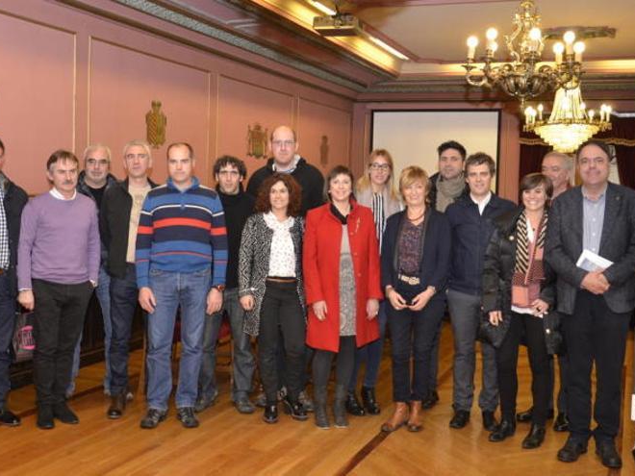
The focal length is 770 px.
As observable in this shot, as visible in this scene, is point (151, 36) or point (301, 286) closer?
point (301, 286)

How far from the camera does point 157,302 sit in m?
4.12

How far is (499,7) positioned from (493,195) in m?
3.27

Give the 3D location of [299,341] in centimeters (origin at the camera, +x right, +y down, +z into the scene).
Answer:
(-10, 57, 424)

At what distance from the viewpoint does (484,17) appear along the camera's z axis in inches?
287

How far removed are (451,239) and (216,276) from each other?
1297 millimetres

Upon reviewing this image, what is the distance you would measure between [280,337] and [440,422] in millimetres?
1046

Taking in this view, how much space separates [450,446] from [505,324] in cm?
70

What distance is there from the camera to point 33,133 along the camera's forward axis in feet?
17.1

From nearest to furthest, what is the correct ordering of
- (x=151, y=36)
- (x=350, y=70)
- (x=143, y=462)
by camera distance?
(x=143, y=462)
(x=151, y=36)
(x=350, y=70)

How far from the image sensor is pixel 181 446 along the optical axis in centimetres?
388

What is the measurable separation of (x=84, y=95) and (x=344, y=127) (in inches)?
219

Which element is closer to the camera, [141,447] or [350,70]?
[141,447]

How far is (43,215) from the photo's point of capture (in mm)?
4009

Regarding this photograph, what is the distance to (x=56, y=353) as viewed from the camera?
13.7 ft

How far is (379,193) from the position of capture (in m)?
4.68

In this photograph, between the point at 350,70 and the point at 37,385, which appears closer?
the point at 37,385

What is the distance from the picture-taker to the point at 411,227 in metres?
4.13

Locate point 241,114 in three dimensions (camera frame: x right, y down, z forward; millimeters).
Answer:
(-783, -1260, 7842)

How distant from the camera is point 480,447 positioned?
4005 mm

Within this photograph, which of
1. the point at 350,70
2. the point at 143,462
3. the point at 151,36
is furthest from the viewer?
the point at 350,70

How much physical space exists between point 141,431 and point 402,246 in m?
1.72

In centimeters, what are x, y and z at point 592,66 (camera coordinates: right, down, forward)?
(334, -208, 940)
